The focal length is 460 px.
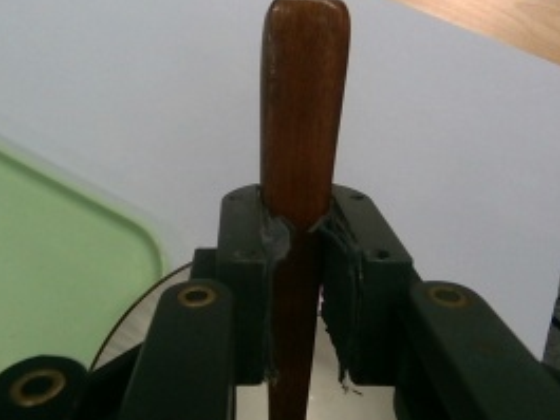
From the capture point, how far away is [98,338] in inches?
9.29

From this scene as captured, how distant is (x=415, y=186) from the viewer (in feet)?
0.966

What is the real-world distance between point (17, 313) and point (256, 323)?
211mm

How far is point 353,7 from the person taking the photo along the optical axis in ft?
1.127

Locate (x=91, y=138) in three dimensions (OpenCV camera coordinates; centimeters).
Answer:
(-11.8, -4.5, 28.0)

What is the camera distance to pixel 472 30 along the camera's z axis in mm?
346

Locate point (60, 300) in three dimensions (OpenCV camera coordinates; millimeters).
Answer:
(-118, 49, 241)

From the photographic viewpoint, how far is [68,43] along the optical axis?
305 mm

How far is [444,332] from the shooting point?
0.210 ft

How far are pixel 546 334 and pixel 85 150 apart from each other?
0.958ft

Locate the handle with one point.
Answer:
(303,93)

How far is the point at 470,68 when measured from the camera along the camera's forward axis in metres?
0.333

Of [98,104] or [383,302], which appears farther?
[98,104]

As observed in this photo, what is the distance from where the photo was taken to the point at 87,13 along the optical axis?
316 millimetres

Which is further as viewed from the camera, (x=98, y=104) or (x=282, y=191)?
(x=98, y=104)

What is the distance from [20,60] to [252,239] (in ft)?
0.961

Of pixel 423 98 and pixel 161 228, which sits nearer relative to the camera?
pixel 161 228
